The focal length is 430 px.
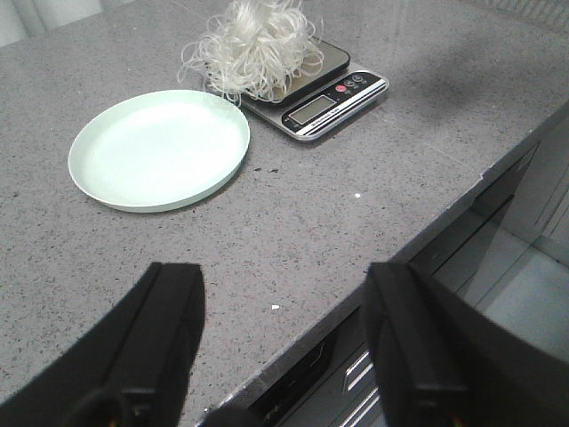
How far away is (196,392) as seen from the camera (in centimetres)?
29.6

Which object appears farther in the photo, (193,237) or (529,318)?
(529,318)

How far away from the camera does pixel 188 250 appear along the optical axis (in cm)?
37.8

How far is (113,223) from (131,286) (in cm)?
7.4

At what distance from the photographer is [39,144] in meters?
0.490

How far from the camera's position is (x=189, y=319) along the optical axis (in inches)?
3.78

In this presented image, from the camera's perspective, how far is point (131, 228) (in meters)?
0.398

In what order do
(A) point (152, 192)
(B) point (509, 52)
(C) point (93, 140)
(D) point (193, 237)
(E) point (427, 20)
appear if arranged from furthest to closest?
(E) point (427, 20) > (B) point (509, 52) > (C) point (93, 140) > (A) point (152, 192) > (D) point (193, 237)

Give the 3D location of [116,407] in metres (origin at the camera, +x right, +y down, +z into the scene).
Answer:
(-0.027, 0.035, 0.071)

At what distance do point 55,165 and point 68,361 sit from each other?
0.443m

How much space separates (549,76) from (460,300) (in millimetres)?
556

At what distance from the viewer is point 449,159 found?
0.442 m

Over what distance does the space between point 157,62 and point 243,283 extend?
38.4 cm

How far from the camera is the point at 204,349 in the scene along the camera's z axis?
31.7cm

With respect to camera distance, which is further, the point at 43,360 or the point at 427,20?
the point at 427,20

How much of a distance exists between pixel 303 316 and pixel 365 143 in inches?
8.31

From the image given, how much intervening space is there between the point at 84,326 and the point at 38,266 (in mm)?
80

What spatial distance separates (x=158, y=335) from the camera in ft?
0.273

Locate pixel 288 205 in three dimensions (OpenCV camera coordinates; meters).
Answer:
(0.003, 0.011, 0.408)

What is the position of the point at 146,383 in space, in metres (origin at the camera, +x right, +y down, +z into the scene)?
(-0.023, 0.031, 0.073)

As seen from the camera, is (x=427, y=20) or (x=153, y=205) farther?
(x=427, y=20)

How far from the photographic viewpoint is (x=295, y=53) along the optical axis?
47.1cm

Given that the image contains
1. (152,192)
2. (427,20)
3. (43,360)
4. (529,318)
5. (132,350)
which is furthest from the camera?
(529,318)
